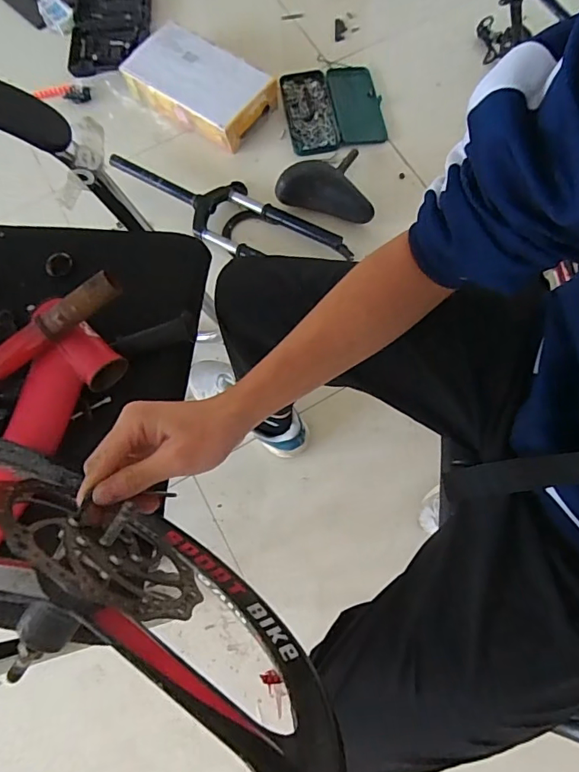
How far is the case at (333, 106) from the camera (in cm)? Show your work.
Endpoints: (285, 116), (381, 99)
Actual span ≈ 25.4 cm
Apparent span = sqrt((381 - 285)^2 + (116 - 99)^2) = 97 px
Focal length ≈ 480 px
Distance = focal length * actual span / apparent span = 480 * 25.4 / 97 = 125.7 cm
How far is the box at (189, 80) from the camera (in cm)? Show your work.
Endpoints: (134, 50), (259, 119)
Actual span ≈ 36.1 cm
Apparent span = sqrt((259 - 134)^2 + (119 - 50)^2) = 143 px
Distance = focal length * actual span / apparent span = 480 * 36.1 / 143 = 121.2 cm
